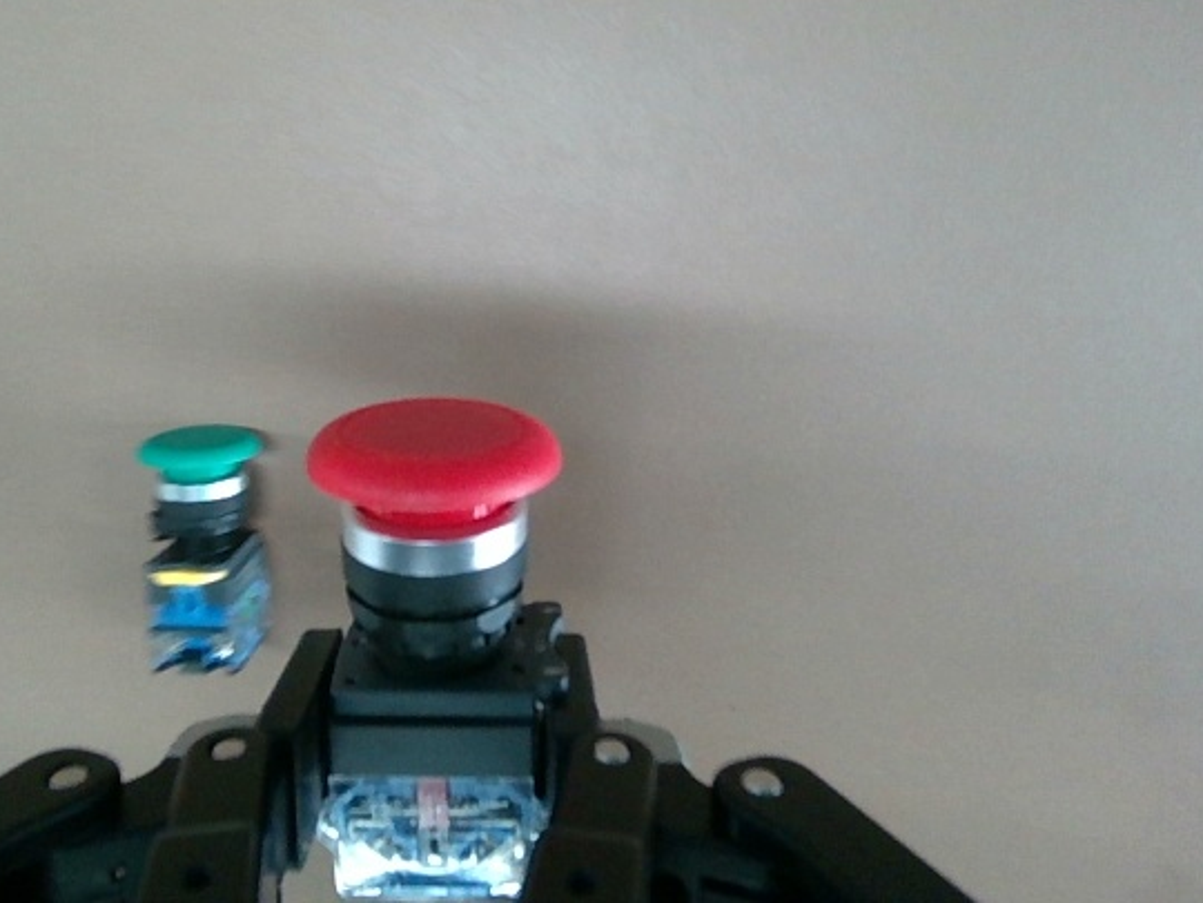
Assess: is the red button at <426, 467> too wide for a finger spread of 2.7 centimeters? yes
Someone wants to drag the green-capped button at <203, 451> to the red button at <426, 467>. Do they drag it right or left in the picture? right
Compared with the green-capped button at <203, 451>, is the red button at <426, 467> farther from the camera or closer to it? closer
